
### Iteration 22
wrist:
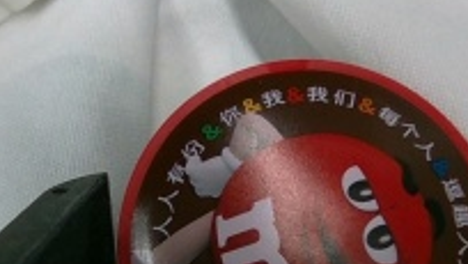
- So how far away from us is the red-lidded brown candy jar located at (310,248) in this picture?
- 3.0 inches
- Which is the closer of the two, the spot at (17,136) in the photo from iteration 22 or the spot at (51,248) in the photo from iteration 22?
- the spot at (51,248) in the photo from iteration 22

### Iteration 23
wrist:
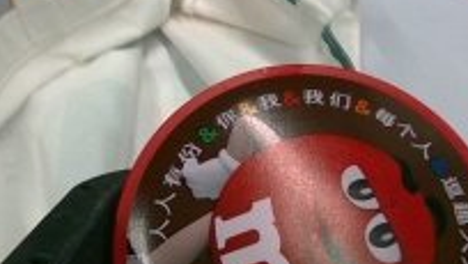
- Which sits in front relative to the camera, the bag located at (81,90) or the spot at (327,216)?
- the spot at (327,216)
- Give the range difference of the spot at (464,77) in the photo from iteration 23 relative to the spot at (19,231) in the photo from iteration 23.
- 3.3 inches
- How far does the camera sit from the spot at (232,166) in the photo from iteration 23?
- 3.4 inches
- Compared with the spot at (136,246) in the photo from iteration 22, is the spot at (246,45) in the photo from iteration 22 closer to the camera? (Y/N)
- N
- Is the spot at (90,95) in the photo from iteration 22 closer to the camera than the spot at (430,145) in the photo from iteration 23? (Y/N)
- N
